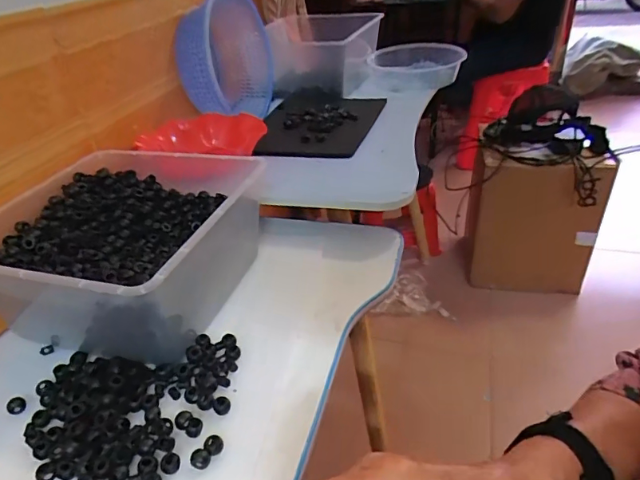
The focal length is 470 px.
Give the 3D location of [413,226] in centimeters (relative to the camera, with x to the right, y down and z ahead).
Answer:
(33.9, -5.0, 172.5)

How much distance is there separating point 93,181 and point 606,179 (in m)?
1.259

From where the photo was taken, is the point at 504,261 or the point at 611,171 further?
the point at 504,261

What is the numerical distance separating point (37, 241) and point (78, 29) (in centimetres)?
49.8

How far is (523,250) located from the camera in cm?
143.0

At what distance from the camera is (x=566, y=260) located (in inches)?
57.06

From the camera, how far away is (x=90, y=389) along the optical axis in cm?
47.2

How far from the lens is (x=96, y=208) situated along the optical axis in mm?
660

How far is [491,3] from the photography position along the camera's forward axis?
1.810 m

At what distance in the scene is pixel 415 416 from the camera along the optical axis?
1.564m

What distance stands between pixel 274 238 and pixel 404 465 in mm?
523

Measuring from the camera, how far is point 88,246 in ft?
2.042

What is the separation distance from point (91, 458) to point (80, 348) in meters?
0.159

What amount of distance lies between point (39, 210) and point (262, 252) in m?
0.315

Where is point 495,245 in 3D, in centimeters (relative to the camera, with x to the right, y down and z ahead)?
(52.0, 1.8, 142.5)

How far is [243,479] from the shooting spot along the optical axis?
0.410 m

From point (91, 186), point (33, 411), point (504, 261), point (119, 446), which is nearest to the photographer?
point (119, 446)

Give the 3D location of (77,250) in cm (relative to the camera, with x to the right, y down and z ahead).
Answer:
(-31.9, 1.4, 59.8)

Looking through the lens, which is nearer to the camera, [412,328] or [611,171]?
[611,171]

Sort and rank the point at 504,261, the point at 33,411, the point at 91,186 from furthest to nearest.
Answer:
1. the point at 504,261
2. the point at 91,186
3. the point at 33,411

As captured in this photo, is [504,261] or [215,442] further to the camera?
[504,261]

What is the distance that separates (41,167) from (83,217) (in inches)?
4.89

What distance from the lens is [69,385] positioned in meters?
0.490
